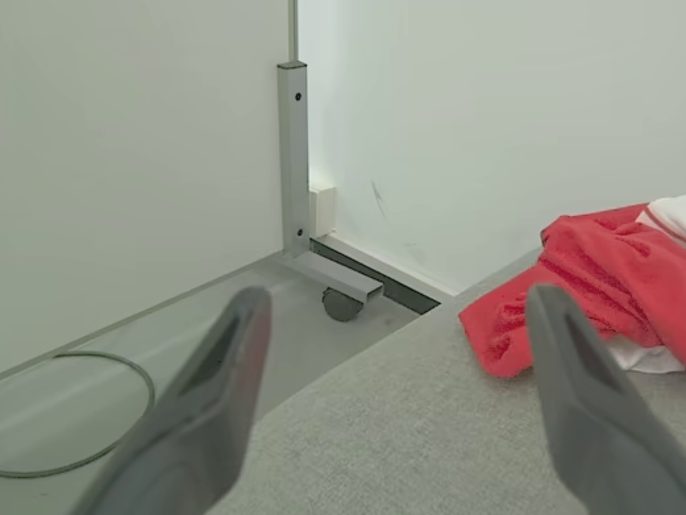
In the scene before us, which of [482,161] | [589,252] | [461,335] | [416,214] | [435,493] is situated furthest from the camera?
[416,214]

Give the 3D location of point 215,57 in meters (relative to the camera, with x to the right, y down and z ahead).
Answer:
(-0.161, -0.256, 0.847)

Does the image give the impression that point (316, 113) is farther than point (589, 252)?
Yes

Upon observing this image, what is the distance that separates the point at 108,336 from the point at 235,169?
29.6 centimetres

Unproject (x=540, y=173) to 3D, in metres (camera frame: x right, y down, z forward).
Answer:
(0.252, -0.107, 0.802)

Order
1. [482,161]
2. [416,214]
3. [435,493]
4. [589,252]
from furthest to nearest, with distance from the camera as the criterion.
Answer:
[416,214] → [482,161] → [589,252] → [435,493]

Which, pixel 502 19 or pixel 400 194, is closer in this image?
pixel 502 19

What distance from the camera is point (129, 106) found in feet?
2.554

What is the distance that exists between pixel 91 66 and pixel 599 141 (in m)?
0.580

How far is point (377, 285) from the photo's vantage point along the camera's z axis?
0.996 metres

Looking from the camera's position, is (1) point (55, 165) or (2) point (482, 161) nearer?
(1) point (55, 165)

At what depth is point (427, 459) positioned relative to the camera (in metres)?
0.301

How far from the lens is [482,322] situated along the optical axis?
1.244ft

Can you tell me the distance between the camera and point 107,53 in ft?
2.425

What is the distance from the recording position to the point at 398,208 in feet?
3.248

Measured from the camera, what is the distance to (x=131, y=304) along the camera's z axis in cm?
85.2

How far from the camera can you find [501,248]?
873 millimetres

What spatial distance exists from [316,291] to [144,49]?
1.567 ft

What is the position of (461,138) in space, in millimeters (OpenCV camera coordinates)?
(164, -162, 874)

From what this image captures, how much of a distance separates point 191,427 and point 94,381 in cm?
90.8

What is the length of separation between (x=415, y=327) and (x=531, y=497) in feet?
0.514

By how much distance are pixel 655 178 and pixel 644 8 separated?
182mm

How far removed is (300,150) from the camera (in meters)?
0.977
